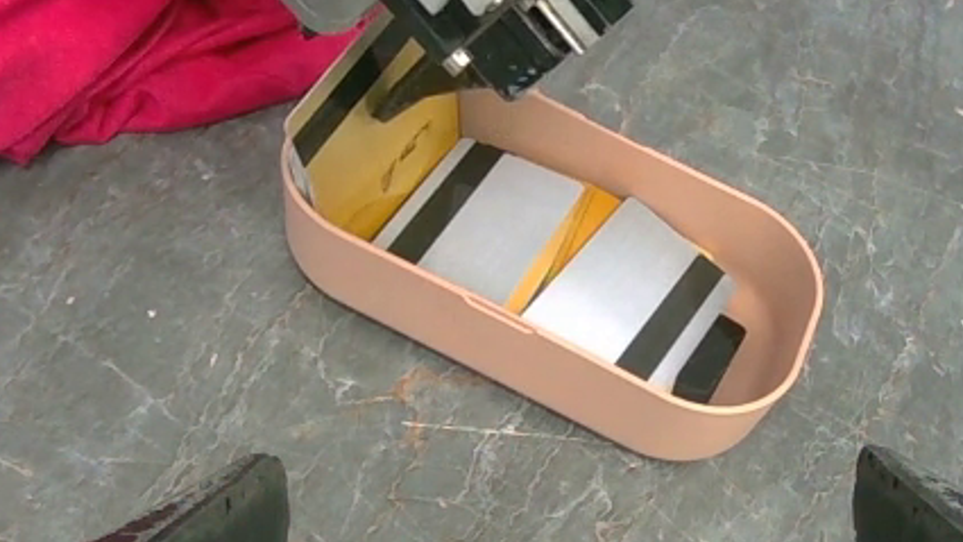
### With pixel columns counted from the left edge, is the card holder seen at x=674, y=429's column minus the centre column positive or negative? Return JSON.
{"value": "positive"}

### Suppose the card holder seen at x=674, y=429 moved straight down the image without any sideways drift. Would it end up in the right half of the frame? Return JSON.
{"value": "yes"}

